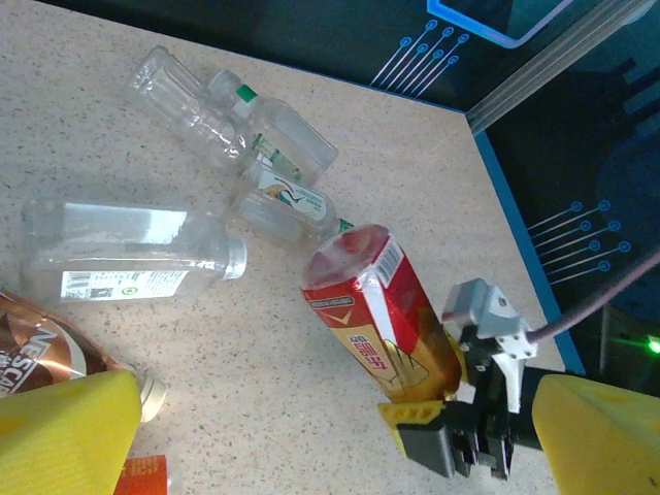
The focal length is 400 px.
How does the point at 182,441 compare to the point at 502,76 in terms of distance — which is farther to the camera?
the point at 502,76

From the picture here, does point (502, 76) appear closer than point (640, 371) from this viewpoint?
No

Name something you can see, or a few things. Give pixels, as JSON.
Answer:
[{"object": "flat clear bottle", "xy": [124, 253]}]

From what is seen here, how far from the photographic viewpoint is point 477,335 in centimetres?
24.8

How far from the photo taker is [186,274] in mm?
319

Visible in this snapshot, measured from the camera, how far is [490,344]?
0.25 metres

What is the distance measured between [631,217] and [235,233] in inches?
23.80

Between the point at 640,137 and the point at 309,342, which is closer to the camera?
the point at 309,342

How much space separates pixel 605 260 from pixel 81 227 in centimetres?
72.8

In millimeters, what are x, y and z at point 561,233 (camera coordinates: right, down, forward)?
(412, -24, 708)

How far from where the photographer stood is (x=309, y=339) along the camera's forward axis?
0.42 metres

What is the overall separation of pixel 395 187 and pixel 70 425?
0.56 meters

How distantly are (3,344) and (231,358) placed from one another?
0.17 meters

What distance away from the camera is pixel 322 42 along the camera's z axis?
1.884ft

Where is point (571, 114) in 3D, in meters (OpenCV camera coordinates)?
(0.421, -0.229, 0.691)

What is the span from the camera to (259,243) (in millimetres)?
438

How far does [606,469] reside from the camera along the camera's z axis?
0.07 m

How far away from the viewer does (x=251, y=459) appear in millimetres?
349
